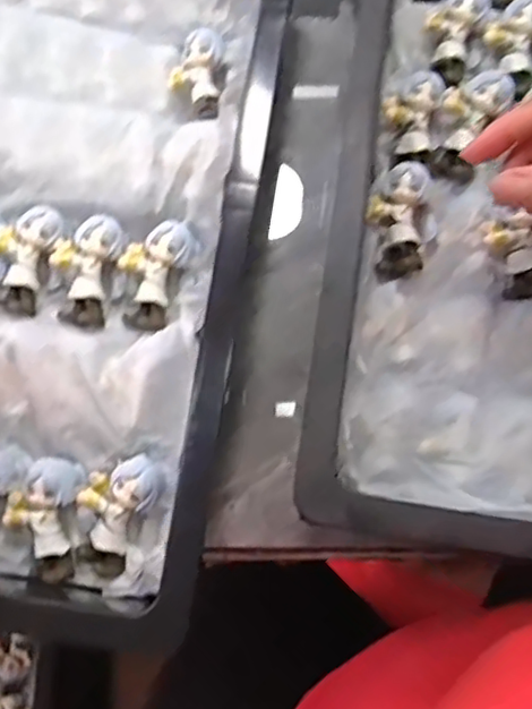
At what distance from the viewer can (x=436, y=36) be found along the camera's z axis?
446 millimetres

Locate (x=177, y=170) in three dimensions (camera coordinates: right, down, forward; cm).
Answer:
(-5.3, -10.8, 40.8)

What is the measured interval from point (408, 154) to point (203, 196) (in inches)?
5.05

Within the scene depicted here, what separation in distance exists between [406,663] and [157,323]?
0.236 meters

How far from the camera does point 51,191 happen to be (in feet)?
1.319

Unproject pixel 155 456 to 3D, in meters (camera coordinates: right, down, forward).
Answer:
(-0.060, 0.056, 0.371)

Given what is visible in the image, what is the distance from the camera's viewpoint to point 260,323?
44.4 cm

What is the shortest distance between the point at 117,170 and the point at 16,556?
22.3 centimetres

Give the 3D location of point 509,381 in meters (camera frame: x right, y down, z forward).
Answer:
(0.137, 0.015, 0.397)

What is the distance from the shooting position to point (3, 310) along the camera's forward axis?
0.388 metres

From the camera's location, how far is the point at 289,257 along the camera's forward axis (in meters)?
0.445

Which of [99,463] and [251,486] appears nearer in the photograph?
[99,463]

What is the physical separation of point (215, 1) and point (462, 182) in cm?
19.9

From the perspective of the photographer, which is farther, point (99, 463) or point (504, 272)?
point (504, 272)

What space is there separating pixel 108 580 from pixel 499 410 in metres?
0.231

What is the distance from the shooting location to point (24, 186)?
40.1 cm

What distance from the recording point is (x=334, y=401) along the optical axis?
34.6cm

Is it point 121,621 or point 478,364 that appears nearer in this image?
point 121,621

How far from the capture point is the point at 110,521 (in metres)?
0.347

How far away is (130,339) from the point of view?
0.392 meters

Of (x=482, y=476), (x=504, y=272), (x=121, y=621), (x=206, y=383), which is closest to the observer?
(x=121, y=621)

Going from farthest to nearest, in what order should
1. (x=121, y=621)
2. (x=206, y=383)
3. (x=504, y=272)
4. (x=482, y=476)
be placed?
(x=504, y=272) → (x=482, y=476) → (x=206, y=383) → (x=121, y=621)

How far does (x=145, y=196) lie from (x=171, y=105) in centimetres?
7.9
